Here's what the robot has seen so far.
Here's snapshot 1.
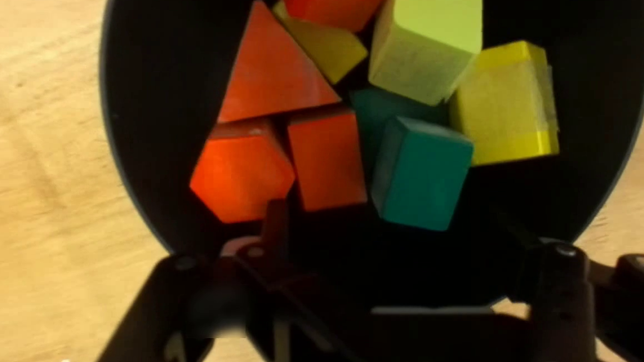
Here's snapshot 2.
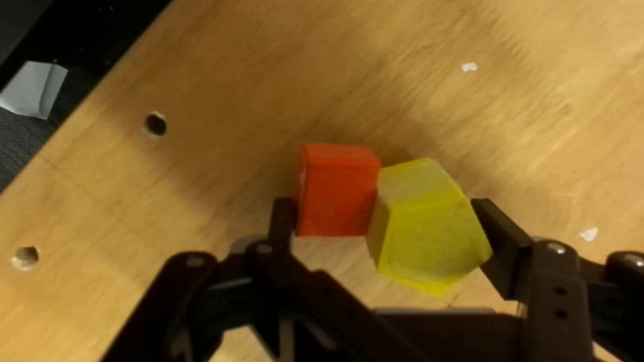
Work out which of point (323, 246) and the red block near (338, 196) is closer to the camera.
The red block near (338, 196)
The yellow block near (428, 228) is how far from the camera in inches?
About 5.4 inches
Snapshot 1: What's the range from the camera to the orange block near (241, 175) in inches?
About 5.9 inches
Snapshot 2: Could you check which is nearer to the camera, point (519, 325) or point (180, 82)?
Point (519, 325)
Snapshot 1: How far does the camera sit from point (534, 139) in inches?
About 5.5 inches
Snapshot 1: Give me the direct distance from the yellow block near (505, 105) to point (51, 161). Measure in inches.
About 8.1 inches
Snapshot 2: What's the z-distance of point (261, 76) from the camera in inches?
About 6.3 inches
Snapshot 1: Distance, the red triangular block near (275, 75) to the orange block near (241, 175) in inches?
About 1.5 inches
